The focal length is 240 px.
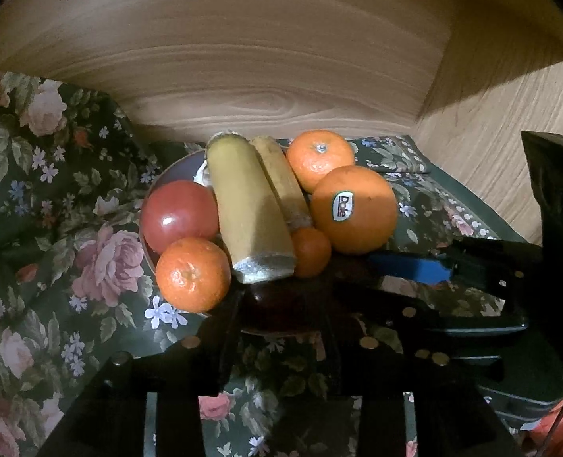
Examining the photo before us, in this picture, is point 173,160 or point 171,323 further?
point 173,160

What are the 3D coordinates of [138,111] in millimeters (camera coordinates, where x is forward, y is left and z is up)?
(202, 149, 123)

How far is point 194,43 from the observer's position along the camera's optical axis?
17.5cm

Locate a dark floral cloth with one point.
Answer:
[62,256]

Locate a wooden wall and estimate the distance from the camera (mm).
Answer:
[241,58], 208 mm

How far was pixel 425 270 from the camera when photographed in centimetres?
13.3

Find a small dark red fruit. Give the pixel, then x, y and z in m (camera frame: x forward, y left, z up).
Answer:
[277,306], at (0.132, 0.002, -0.044)

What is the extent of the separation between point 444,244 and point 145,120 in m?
0.355

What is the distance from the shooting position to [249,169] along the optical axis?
5.83 inches

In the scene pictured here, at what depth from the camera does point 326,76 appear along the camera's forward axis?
0.845ft

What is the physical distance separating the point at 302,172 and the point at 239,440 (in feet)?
0.645

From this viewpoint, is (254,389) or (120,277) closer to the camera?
(254,389)

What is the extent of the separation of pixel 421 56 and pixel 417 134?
0.488ft

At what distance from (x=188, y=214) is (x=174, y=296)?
0.146 feet

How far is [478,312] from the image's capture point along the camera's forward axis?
16.5 cm

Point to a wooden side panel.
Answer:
[499, 137]

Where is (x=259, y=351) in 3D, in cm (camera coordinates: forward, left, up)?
(13.0, 1.3, -7.2)

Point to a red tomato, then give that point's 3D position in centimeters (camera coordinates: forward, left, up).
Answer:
(180, 215), at (12.0, 5.3, 0.7)

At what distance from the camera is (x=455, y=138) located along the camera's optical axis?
11.81 inches

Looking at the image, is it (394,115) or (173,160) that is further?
(394,115)

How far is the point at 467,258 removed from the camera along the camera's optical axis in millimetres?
120

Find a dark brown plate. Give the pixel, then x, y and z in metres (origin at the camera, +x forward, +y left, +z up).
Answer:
[170, 169], at (0.188, 0.094, 0.050)

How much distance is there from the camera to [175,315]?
130 mm
